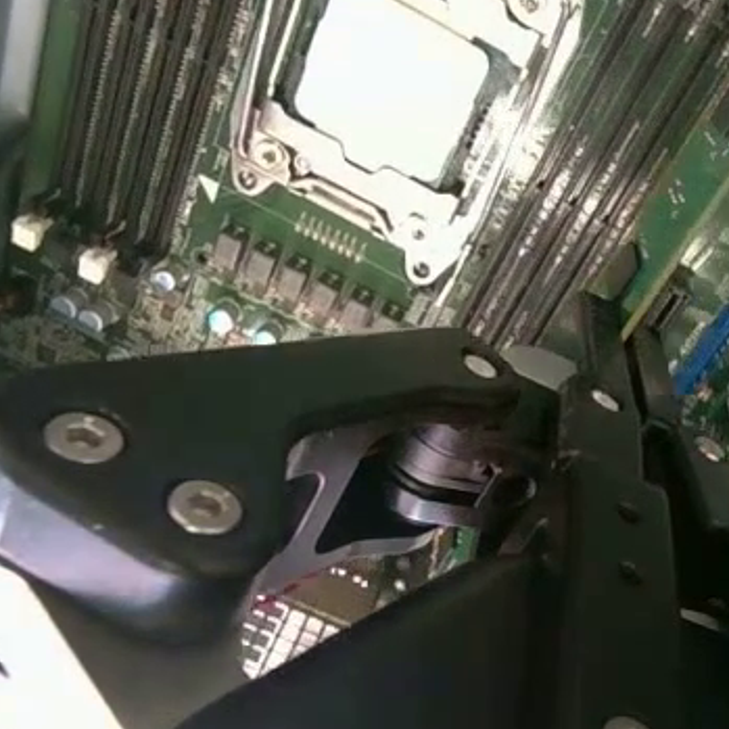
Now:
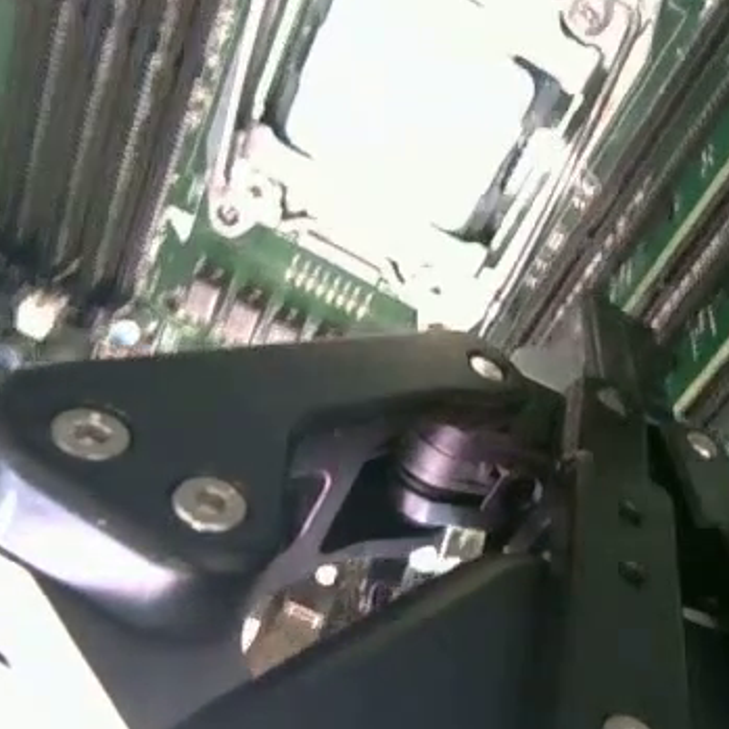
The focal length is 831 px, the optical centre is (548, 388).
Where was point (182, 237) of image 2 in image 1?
[211, 199]
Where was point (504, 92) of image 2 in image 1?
[464, 68]
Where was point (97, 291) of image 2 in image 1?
[141, 246]
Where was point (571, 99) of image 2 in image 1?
[519, 71]
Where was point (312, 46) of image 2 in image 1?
[313, 38]
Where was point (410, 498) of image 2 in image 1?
moved
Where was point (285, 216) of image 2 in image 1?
[293, 177]
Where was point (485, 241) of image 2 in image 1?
[456, 192]
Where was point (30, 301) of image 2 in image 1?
[87, 255]
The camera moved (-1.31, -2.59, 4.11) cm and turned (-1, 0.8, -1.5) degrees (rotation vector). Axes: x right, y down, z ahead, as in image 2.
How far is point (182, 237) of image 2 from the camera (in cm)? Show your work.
In image 1: (211, 199)
Lens distortion: small
Without the rotation = (211, 199) rotated by (1, -0.8, 1.5) degrees = (201, 174)
Shift in y = 174 − 237 = -63 px
Pixels from centre = 174 − 388 = -214 px
Depth = (focal length × move down − pixels from centre × move ahead) ÷ shift = (831 × (-2.59) − (-214) × 4.11) ÷ (-63) = (-2152.29 − (-879.54)) ÷ (-63) = -1272.75 ÷ (-63) = 20.2 cm
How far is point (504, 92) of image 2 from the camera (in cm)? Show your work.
In image 1: (464, 68)
Lens distortion: small
Without the rotation = (464, 68) rotated by (1, -0.8, 1.5) degrees = (460, 48)
Shift in x = 460 − 504 = -44 px
Pixels from centre = 460 − 548 = -88 px
Depth = (focal length × move right − pixels from centre × move ahead) ÷ shift = (831 × (-1.31) − (-88) × 4.11) ÷ (-44) = (-1088.61 − (-361.68)) ÷ (-44) = -726.93 ÷ (-44) = 16.5 cm
